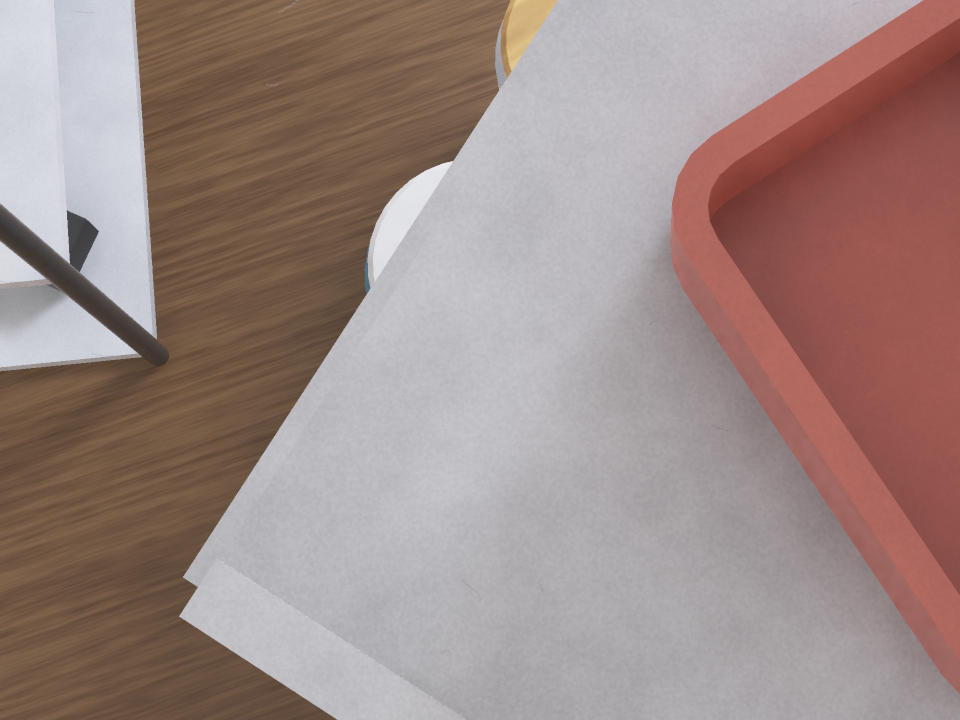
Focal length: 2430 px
What margin of depth does point <413, 192> have over point <788, 479> (inches)?
~13.9 inches.
Let me know the depth of point <611, 314>. (Unit: inches)
~17.7 inches.
What's the distance from my viewpoint to point <485, 181> (inches)?
~18.0 inches.
Distance from point <413, 192> to point <719, 468> (inches)?
~14.4 inches.
Compute the depth of point <946, 144> in camera coordinates. (Unit: inches)
~17.6 inches.
depth of point <710, 123>
(Unit: inches)
~17.9 inches.
